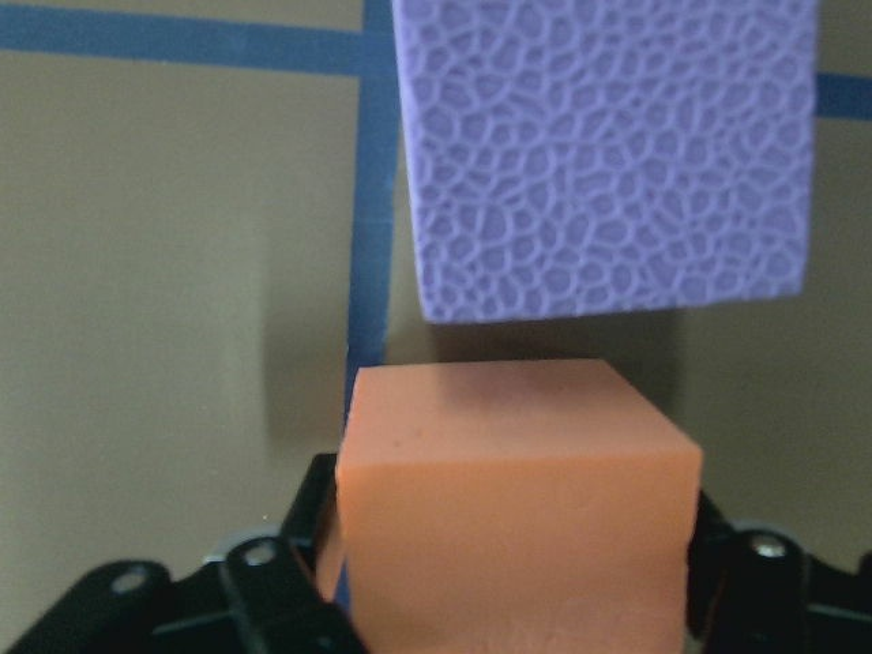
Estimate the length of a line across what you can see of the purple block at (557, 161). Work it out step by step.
Physical size ~ 5.9 cm
Edge pixels: (408, 161), (812, 161)
Size in the image = 812 - 408 = 404 px
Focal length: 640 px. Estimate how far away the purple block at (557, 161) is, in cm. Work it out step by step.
Distance from the camera = focal length * physical size / size in the image = 640 * 5.9 / 404 = 9.3 cm
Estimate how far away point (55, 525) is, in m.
0.169
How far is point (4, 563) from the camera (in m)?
0.171
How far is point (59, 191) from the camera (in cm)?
15.2
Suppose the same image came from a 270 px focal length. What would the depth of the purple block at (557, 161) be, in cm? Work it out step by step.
Distance from the camera = focal length * physical size / size in the image = 270 * 5.9 / 404 = 3.9 cm
